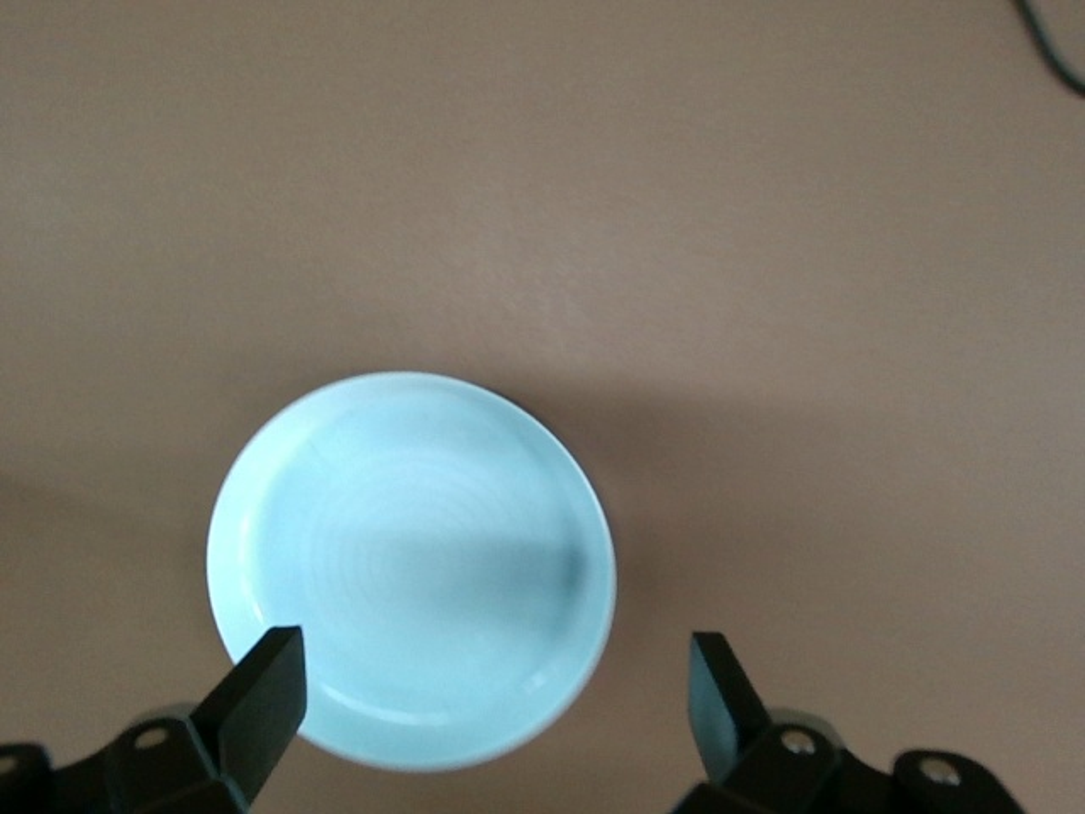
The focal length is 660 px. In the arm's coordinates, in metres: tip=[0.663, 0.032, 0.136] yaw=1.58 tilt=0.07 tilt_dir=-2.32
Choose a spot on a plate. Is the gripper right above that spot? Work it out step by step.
Plate: at (404, 518)
Going straight down, the gripper lands at: (535, 518)
Offset right in the image ≈ -0.062 m
Offset up in the image ≈ 0.001 m
Image right, in the arm's axes = (cos(yaw), sin(yaw)) = (cos(1.58), sin(1.58)) = (-0.009, 1.000)
Image up, in the arm's axes = (-sin(yaw), cos(yaw)) = (-1.000, -0.009)
Move = offset right * image right + offset up * image up = -0.062 * (-0.009, 1.000) + 0.001 * (-1.000, -0.009) = (0.000, -0.062) m
New position = tip + move = (0.663, 0.032) + (0.000, -0.062) = (0.663, -0.030) m
Length of the move = sqrt(0.000^2 + (-0.062)^2) = 0.062 m
Lined up (within 0.02 m)? 0.062 >= 0.02, so no
